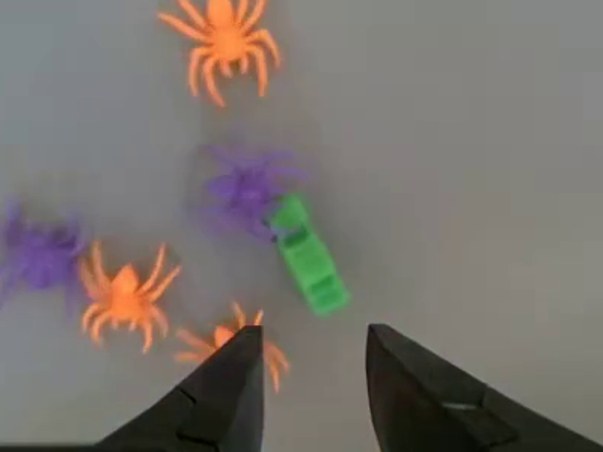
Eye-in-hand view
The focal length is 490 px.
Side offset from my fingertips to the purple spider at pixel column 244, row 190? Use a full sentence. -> The left-right offset of the purple spider at pixel column 244, row 190 with respect to the end effector is 1.7 cm to the left.
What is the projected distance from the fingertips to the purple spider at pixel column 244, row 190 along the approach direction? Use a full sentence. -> Moving straight along its axis, the tool tip reaches the level of the purple spider at pixel column 244, row 190 after 4.4 cm.
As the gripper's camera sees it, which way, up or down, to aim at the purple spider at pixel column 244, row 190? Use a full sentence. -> Per the wrist feed, pointing the jaws at the purple spider at pixel column 244, row 190 needs a move up.
